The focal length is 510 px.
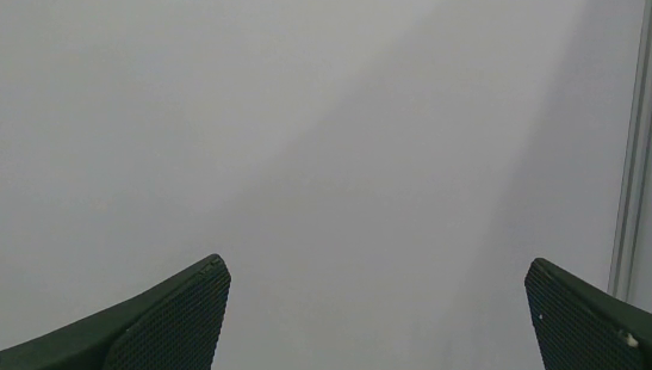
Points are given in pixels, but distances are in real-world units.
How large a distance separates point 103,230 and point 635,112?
775mm

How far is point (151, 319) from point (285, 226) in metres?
0.508

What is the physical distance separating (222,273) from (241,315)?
0.491m

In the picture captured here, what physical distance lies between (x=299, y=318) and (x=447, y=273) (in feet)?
0.723

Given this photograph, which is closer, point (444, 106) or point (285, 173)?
point (285, 173)

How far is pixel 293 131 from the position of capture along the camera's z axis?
0.589 metres

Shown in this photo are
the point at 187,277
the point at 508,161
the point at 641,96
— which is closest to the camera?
the point at 187,277

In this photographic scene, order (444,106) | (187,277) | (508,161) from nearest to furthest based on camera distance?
(187,277) → (444,106) → (508,161)

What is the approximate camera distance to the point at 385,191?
648 millimetres

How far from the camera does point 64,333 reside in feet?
0.309

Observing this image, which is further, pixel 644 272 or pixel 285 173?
pixel 644 272

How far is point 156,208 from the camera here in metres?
0.557

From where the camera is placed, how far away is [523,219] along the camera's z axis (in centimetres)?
74.5

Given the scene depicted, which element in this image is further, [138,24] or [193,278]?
[138,24]

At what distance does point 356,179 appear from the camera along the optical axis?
0.629 meters

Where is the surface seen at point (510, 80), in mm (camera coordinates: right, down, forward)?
(253, -142, 679)

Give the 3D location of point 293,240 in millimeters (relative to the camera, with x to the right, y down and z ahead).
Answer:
(-36, 66, 618)

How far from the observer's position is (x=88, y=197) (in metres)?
0.532

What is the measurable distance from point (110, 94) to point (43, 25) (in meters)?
0.077

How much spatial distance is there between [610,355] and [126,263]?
0.537m

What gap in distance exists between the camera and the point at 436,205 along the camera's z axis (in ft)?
2.232

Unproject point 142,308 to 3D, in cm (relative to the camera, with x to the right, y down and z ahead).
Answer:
(-3.5, 2.4, 10.4)

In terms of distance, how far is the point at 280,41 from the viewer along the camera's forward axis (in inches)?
22.18
